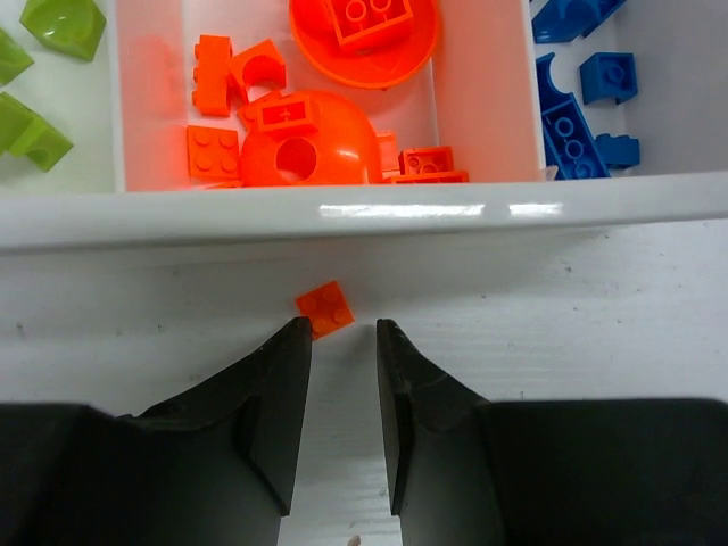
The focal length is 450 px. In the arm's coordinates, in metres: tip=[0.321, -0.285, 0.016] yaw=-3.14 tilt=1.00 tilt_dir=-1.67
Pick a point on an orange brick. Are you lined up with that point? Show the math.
Orange brick: at (324, 306)
Where the gripper would land if lowered vertically: (347, 327)
Offset right in the picture ≈ -0.008 m
Offset up in the picture ≈ 0.007 m
Picture right, in the arm's axes = (cos(yaw), sin(yaw)) = (cos(-3.14), sin(-3.14)) = (-1.000, -0.002)
Picture up, in the arm's axes = (-sin(yaw), cos(yaw)) = (0.002, -1.000)
Move = offset right × picture right + offset up × picture up = -0.008 × (-1.000, -0.002) + 0.007 × (0.002, -1.000) = (0.008, -0.007) m
New position = tip + move = (0.321, -0.285) + (0.008, -0.007) = (0.329, -0.292) m
Length of the move = √(0.008² + (-0.007)²) = 0.011 m
Lined up (within 0.02 m)? 0.011 < 0.02, so yes
